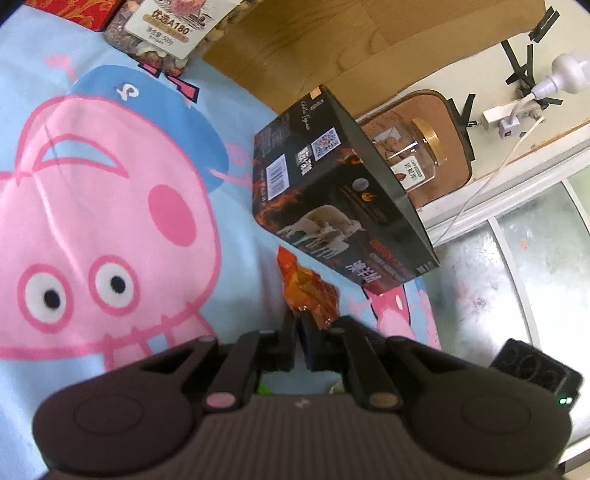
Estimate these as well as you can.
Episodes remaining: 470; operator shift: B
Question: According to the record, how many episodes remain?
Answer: The record states that 470 episodes remain.

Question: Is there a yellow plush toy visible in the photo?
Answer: No, there is no yellow plush toy visible in the photo.

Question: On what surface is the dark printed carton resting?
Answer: A blue cartoon-print cloth

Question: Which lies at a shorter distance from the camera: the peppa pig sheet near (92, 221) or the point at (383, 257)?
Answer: peppa pig sheet near (92, 221)

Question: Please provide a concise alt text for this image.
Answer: A black gripper reaches toward a shiny orange packet beside a dark printed carton on a blue cloth with a pink cartoon pig.

